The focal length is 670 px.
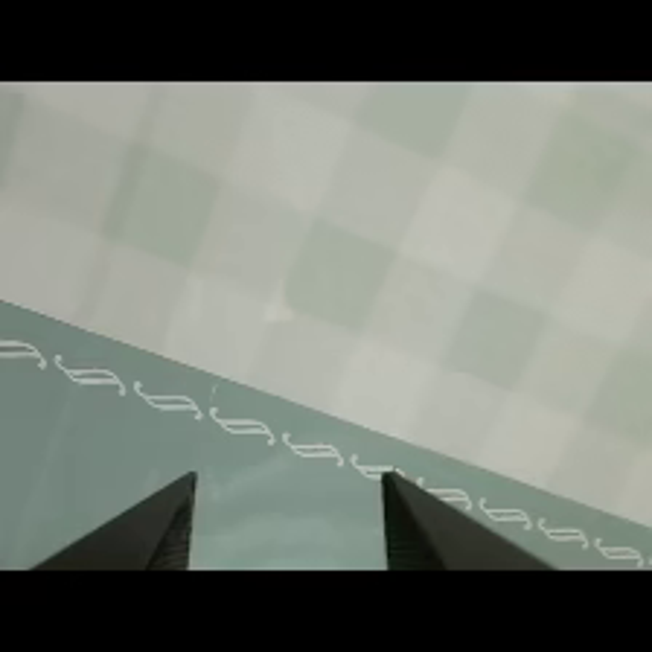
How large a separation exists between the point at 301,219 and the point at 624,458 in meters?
0.209

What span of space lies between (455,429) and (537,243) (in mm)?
95

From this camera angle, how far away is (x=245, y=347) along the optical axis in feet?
0.989

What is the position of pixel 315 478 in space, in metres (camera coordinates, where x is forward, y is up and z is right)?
(0.328, -0.057, 0.016)

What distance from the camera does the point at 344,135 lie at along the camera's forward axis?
274 millimetres

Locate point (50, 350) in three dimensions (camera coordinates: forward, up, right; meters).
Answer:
(0.292, 0.005, -0.102)

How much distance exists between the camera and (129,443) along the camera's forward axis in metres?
0.312

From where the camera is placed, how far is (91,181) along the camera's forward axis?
0.271 m

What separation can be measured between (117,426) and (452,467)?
6.48 inches

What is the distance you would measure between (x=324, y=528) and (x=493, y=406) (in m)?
0.104

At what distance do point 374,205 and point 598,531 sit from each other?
21.7 centimetres

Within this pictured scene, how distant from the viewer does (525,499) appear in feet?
1.131

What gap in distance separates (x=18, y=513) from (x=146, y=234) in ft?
0.482

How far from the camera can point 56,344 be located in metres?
0.291

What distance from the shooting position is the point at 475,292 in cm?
30.3

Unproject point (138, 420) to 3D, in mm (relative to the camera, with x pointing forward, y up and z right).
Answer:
(309, -27, -67)

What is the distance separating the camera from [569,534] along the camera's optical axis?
1.168 ft

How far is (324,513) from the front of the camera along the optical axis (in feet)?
1.099
